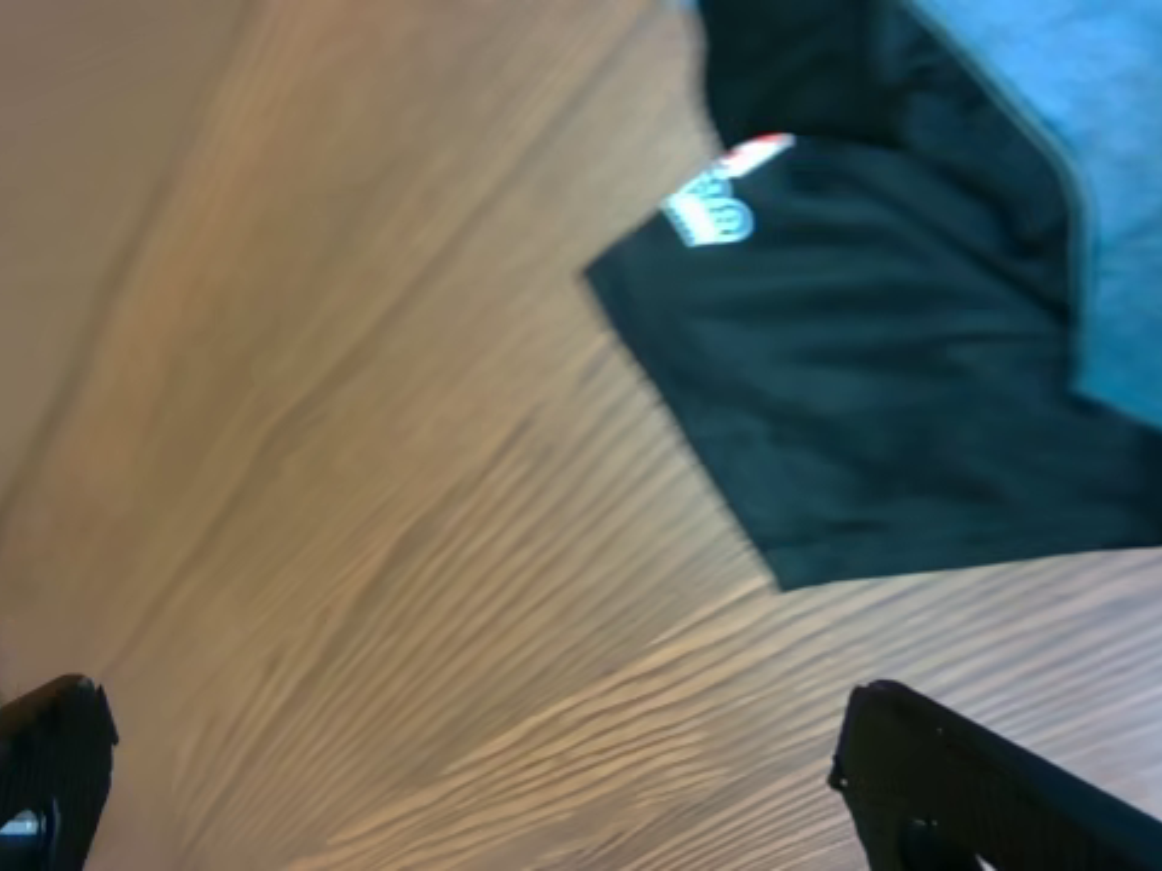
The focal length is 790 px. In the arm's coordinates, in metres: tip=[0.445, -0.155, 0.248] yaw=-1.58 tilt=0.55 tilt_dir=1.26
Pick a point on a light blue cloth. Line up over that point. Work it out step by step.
Light blue cloth: pixel (1124, 76)
Going straight down, the gripper lands at: (804, 380)
Offset right in the picture: about 0.074 m
Offset up in the picture: about 0.097 m
Picture right, in the arm's axes = (cos(yaw), sin(yaw)) = (cos(-1.58), sin(-1.58)) = (-0.009, -1.000)
Picture up, in the arm's axes = (-sin(yaw), cos(yaw)) = (1.000, -0.009)
Move = offset right * picture right + offset up * picture up = 0.074 * (-0.009, -1.000) + 0.097 * (1.000, -0.009) = (0.096, -0.075) m
Goal = tip + move = (0.445, -0.155) + (0.096, -0.075) = (0.541, -0.230) m
Distance to move = sqrt(0.096^2 + (-0.075)^2) = 0.122 m
Lined up to begin with (within 0.02 m)? 0.122 >= 0.02, so no
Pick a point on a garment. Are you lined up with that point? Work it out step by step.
Garment: pixel (846, 325)
Going straight down, the gripper lands at: (804, 380)
Offset right in the picture: about 0.012 m
Offset up in the picture: about 0.023 m
Picture right, in the arm's axes = (cos(yaw), sin(yaw)) = (cos(-1.58), sin(-1.58)) = (-0.009, -1.000)
Picture up, in the arm's axes = (-sin(yaw), cos(yaw)) = (1.000, -0.009)
Move = offset right * picture right + offset up * picture up = 0.012 * (-0.009, -1.000) + 0.023 * (1.000, -0.009) = (0.023, -0.012) m
Goal = tip + move = (0.445, -0.155) + (0.023, -0.012) = (0.468, -0.167) m
Distance to move = sqrt(0.023^2 + (-0.012)^2) = 0.026 m
Lined up (within 0.02 m)? 0.026 >= 0.02, so no
